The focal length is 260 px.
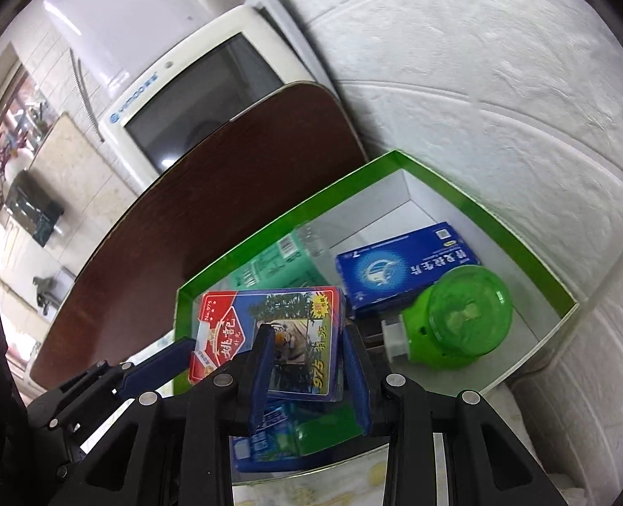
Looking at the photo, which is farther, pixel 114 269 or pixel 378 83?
pixel 114 269

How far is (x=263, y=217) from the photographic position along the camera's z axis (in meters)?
0.25

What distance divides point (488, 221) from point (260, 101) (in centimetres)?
19.7

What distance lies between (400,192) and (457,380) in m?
0.19

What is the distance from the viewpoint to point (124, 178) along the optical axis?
0.60m

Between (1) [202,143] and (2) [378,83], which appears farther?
(1) [202,143]

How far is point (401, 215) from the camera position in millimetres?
258

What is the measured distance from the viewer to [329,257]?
0.701 feet

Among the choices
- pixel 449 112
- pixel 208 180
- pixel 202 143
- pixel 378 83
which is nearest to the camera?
pixel 449 112

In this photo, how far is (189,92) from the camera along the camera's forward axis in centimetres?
20.0

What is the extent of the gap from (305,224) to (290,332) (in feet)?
0.47

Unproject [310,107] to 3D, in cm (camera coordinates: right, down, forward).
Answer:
(0.0, -12.9, 19.9)

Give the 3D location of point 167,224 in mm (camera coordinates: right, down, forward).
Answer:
(-141, -29, 221)

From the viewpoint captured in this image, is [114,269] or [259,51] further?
[114,269]

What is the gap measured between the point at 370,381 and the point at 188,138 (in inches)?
10.26

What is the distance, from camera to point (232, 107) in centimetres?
21.8

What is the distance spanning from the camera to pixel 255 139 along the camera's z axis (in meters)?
0.20

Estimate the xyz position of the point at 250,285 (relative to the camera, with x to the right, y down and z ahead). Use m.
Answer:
(-0.052, 0.028, 0.215)

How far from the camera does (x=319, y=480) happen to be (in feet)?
0.44

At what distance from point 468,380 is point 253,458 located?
152mm

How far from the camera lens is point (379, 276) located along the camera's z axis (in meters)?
0.18

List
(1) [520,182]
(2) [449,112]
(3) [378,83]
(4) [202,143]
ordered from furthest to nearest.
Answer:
(4) [202,143] > (3) [378,83] > (2) [449,112] > (1) [520,182]

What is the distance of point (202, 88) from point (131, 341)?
34.3 cm
